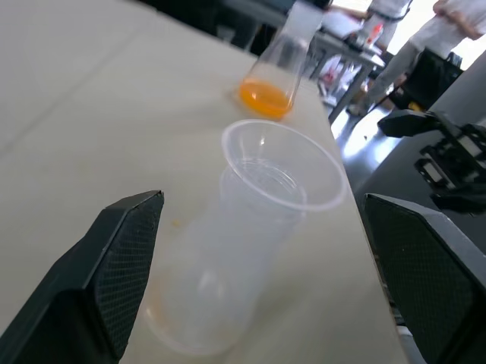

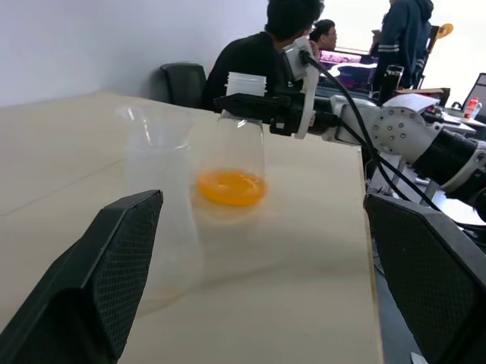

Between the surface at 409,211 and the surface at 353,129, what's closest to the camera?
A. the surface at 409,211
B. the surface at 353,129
A
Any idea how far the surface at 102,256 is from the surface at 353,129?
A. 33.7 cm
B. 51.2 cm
A
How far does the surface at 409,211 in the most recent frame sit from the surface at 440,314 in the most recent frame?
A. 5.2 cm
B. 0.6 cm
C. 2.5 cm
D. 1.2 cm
C
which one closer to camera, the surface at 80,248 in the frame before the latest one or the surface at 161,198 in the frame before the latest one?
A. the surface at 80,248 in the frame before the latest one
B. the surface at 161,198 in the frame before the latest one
A
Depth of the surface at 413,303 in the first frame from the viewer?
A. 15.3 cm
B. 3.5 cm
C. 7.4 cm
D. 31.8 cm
C
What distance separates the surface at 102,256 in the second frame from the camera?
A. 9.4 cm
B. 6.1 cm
B
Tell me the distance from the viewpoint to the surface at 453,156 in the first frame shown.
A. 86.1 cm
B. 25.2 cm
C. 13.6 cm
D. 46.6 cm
B
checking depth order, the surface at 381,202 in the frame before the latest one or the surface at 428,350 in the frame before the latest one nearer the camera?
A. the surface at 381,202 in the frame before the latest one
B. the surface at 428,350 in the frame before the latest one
B
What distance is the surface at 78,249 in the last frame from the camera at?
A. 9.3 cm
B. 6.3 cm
B
